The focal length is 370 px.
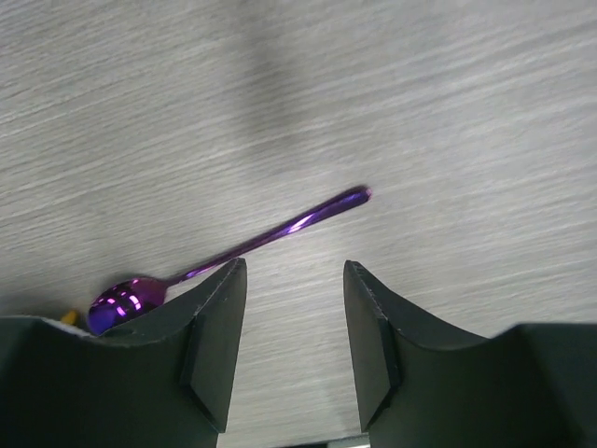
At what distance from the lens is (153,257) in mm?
247

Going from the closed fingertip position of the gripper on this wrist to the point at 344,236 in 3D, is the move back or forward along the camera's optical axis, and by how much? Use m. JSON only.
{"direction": "forward", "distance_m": 0.087}

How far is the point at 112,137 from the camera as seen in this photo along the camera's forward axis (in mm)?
209

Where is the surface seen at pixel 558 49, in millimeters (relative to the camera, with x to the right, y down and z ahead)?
(131, -88, 183)

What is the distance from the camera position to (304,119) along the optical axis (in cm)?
20.2

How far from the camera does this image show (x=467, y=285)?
0.831 feet

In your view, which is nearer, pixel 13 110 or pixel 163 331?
pixel 163 331

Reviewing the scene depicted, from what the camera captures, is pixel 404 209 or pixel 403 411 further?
pixel 404 209

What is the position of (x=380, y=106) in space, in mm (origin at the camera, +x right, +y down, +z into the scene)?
(44, -63, 198)

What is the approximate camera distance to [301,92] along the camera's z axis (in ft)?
0.642

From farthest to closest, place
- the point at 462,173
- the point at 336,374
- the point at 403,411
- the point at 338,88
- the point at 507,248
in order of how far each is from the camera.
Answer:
1. the point at 336,374
2. the point at 507,248
3. the point at 462,173
4. the point at 338,88
5. the point at 403,411

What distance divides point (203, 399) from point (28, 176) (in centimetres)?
21.0

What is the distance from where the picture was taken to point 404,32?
0.594ft

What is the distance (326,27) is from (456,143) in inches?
3.77

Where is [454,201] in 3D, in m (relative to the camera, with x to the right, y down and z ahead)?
(0.095, -0.014, 0.224)

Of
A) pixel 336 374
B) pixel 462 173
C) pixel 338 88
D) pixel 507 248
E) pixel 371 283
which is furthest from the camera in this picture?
pixel 336 374

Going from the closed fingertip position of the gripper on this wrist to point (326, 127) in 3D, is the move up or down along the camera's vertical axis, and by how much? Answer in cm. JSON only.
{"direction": "up", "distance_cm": 7.2}

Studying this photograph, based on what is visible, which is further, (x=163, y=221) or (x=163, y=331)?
(x=163, y=221)

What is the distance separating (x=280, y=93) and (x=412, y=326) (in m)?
0.152

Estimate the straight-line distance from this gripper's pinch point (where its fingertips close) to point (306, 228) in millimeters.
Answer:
87

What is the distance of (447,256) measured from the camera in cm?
24.2

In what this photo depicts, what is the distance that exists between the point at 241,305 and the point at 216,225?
0.353 feet

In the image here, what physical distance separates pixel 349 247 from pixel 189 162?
0.113m

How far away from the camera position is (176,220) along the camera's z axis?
0.234 meters

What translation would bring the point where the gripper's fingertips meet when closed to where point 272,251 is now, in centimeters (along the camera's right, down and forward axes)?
(-1.5, 0.0, 9.4)

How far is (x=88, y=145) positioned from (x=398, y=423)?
8.56 inches

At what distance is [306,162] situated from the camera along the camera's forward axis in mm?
214
